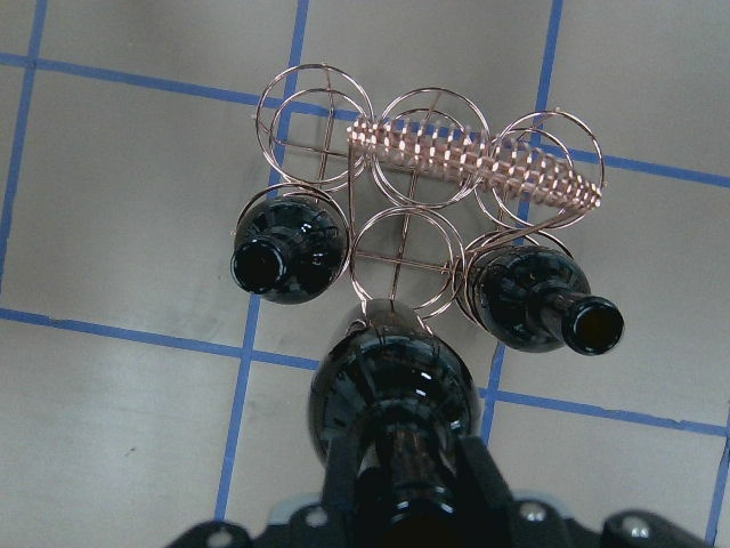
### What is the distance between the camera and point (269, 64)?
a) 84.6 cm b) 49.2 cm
b

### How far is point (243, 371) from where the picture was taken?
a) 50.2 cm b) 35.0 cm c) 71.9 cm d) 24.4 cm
a

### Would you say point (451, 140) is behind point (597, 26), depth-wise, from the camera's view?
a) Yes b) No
b

